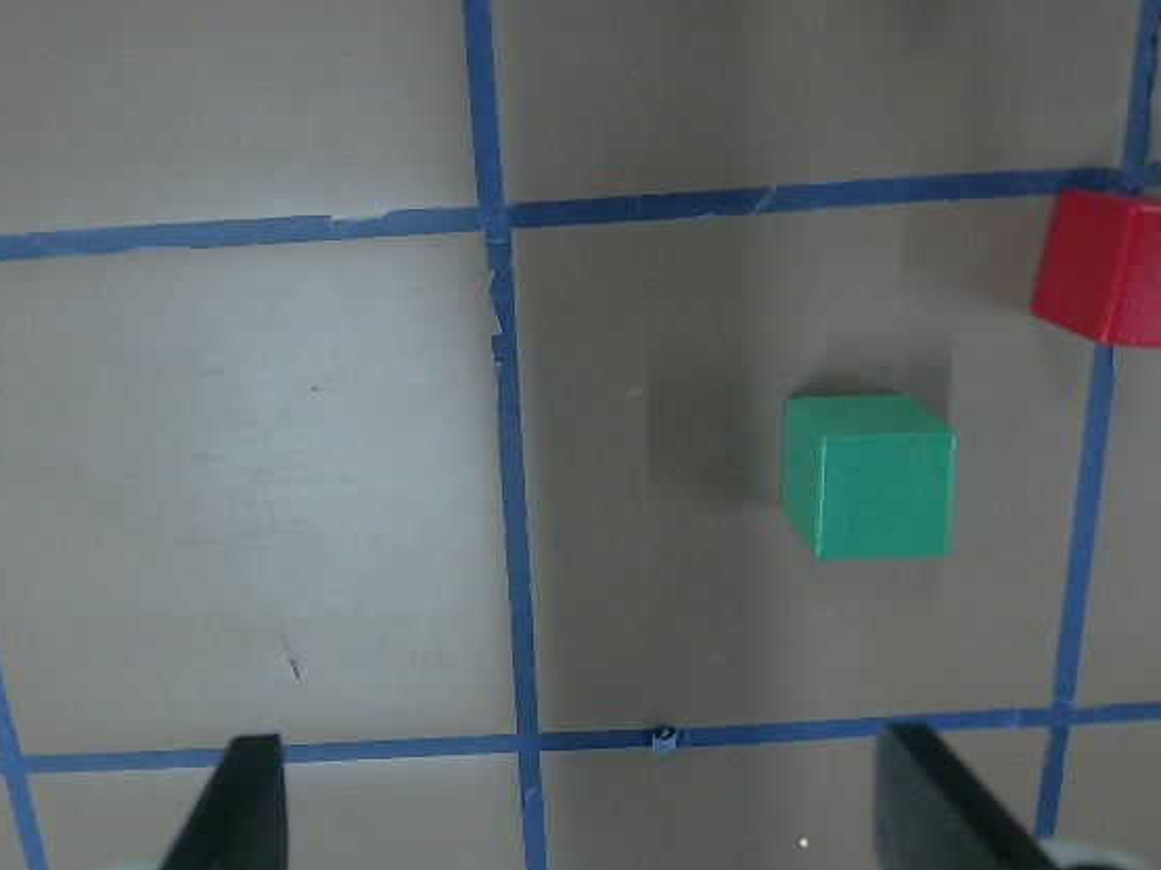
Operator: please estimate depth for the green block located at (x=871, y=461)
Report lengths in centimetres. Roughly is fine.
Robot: 35 cm
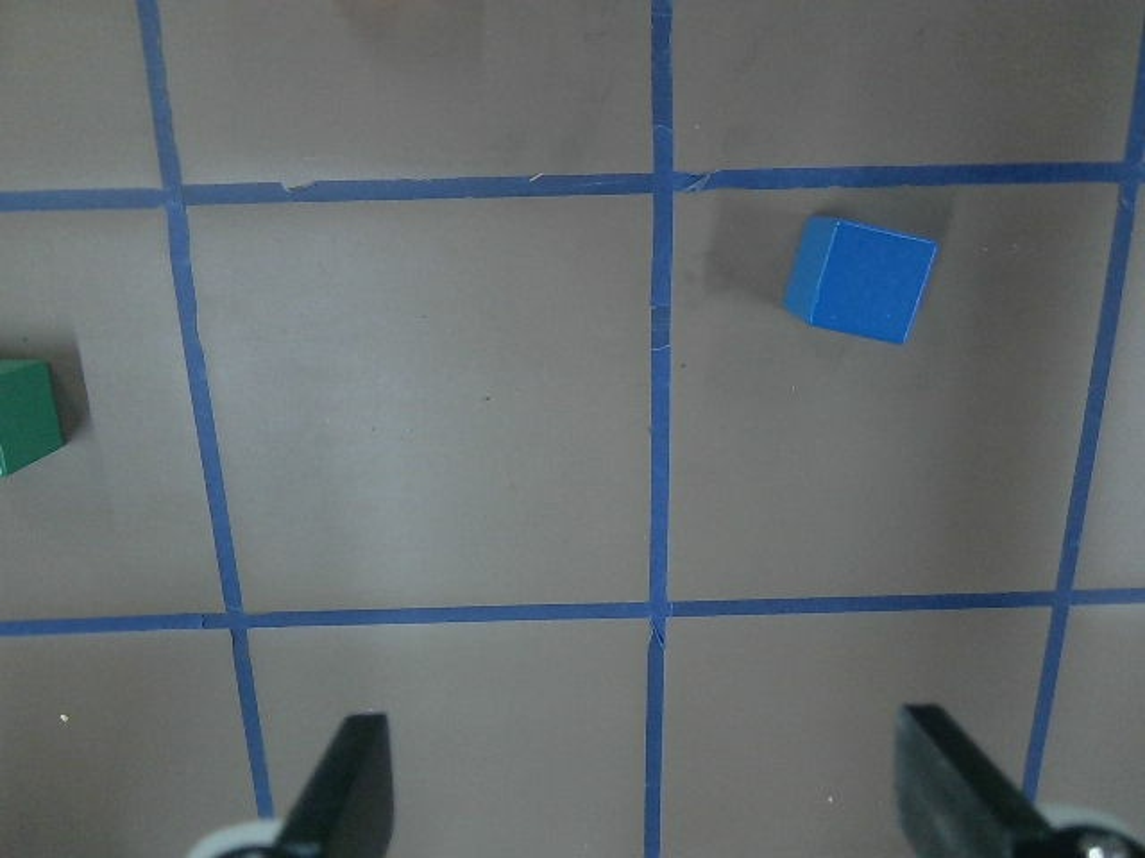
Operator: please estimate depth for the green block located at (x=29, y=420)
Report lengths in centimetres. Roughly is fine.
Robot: 42 cm
